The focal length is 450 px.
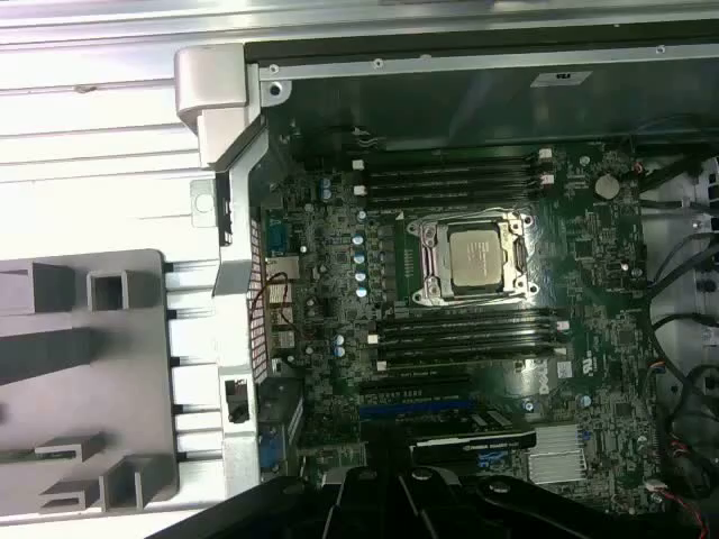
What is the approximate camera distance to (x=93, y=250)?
1.223 ft

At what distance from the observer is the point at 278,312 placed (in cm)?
33.9

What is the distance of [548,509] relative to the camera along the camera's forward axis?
0.097 m

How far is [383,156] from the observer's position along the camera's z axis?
1.181 ft

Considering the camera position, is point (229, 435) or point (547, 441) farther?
point (547, 441)

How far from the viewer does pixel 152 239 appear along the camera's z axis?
37.5 cm

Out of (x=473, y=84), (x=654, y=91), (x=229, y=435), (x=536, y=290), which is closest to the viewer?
(x=229, y=435)

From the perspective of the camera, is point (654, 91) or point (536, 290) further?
point (536, 290)

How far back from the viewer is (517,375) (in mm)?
357

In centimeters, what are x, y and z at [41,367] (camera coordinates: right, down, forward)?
(-22.0, 6.4, 30.6)

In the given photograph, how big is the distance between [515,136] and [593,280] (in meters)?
0.133

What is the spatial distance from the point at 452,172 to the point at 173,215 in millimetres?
235

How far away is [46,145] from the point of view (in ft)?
1.236

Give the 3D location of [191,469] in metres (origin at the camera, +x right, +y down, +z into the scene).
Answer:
(-0.138, 0.161, 0.368)

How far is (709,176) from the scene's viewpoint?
0.367 meters

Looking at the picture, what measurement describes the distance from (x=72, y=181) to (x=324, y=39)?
0.283 m

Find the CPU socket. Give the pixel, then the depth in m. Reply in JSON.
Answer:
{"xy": [471, 258], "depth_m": 0.353}

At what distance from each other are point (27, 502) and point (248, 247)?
1.057ft
